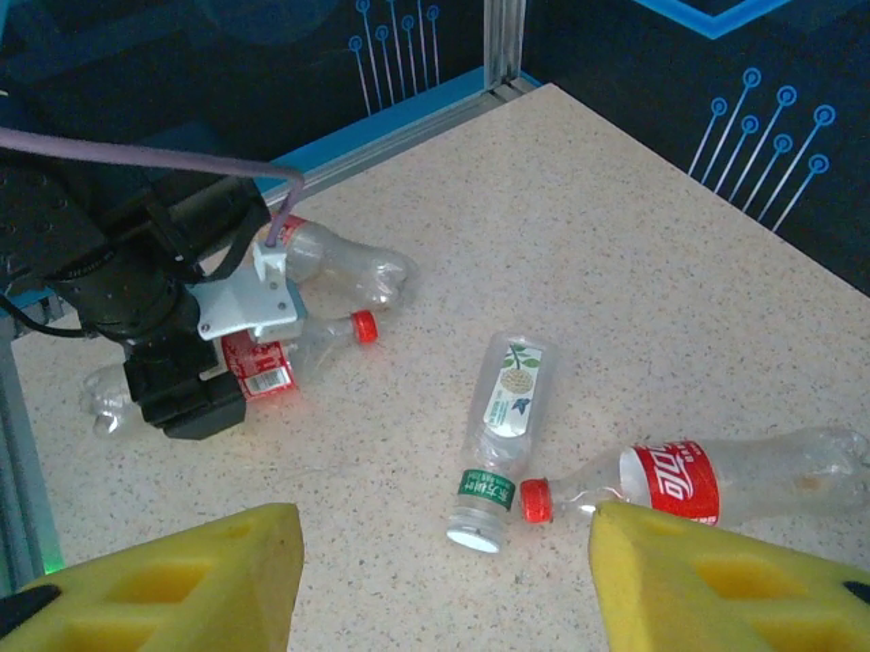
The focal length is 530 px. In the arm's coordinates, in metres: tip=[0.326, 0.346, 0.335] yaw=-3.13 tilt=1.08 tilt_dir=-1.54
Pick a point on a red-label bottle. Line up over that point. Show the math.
Red-label bottle: pixel (707, 484)
Spot straight below the gripper: below the image
Offset right in the image: about 0.166 m
Offset up in the image: about 0.093 m
Image right, in the arm's axes = (cos(yaw), sin(yaw)) = (cos(-3.13), sin(-3.13)) = (-1.000, -0.012)
Image up, in the arm's axes = (-sin(yaw), cos(yaw)) = (0.012, -1.000)
Move = offset right * image right + offset up * image up = 0.166 * (-1.000, -0.012) + 0.093 * (0.012, -1.000) = (-0.165, -0.095) m
New position = tip + move = (0.326, 0.346) + (-0.165, -0.095) = (0.161, 0.251) m
Distance to move = sqrt((-0.165)^2 + (-0.095)^2) = 0.190 m
Lined up to begin with (within 0.02 m)? 0.190 >= 0.02, so no
